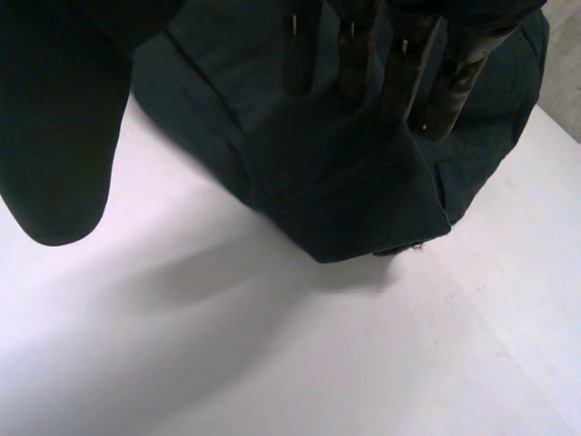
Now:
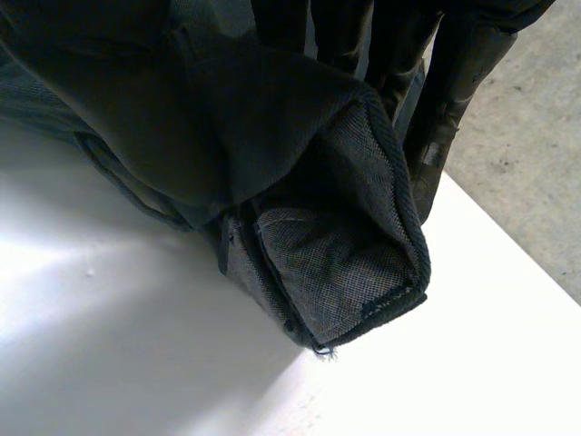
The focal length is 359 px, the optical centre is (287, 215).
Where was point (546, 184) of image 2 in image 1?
out of view
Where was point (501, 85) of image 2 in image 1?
out of view
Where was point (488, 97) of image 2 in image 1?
out of view
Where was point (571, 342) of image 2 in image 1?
out of view
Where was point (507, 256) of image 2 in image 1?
out of view
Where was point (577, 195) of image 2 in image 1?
out of view
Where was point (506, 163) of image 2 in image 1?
out of view
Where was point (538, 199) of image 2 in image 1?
out of view
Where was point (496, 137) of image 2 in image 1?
out of view
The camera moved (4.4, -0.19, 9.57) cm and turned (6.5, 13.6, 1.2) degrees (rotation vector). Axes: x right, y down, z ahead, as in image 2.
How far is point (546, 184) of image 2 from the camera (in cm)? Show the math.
Match in image 1: out of view, so can't triangulate
Estimated depth: about 55.5 cm
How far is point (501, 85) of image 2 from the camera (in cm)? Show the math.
Match in image 1: out of view, so can't triangulate
Estimated depth: about 56.7 cm
